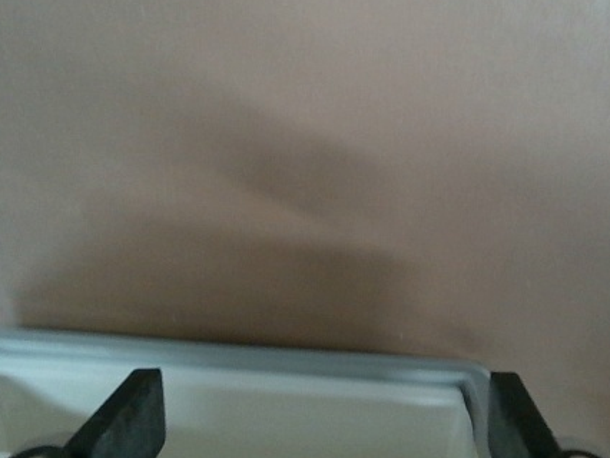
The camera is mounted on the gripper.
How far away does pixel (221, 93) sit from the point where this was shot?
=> approximately 254 mm
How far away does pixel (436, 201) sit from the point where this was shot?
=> approximately 267 mm
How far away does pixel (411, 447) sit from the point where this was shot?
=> approximately 309 mm
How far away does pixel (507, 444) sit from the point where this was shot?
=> approximately 130 mm
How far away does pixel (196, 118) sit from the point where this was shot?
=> approximately 261 mm
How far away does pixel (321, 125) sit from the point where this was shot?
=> approximately 256 mm
